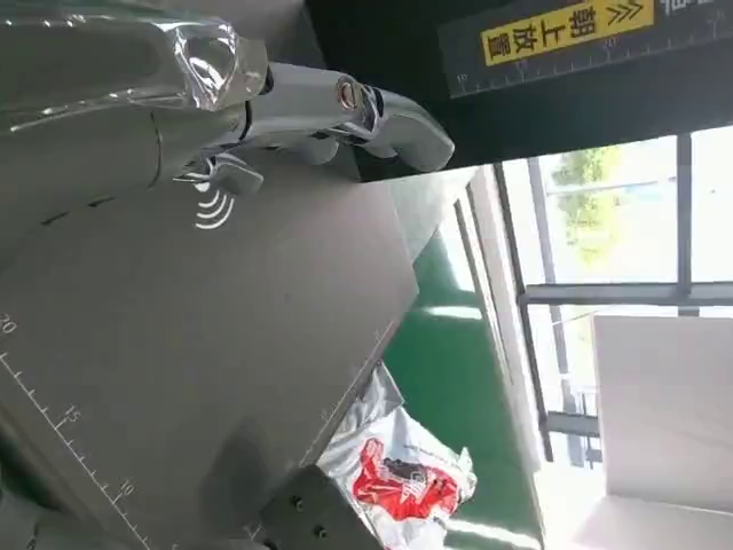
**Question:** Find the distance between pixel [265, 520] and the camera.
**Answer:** 294 mm.

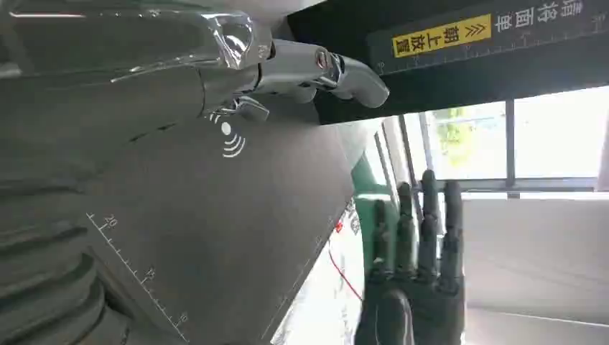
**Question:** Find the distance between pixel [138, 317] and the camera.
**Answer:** 210 mm.

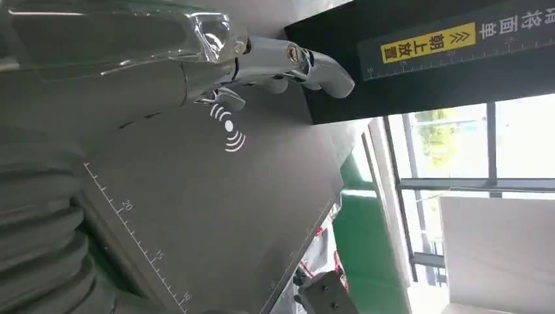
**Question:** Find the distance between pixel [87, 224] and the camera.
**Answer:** 185 mm.

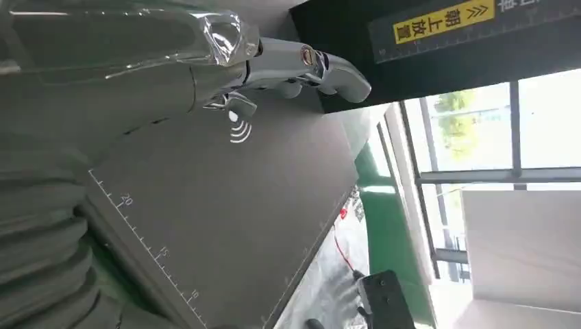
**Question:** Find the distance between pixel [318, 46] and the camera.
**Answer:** 377 mm.

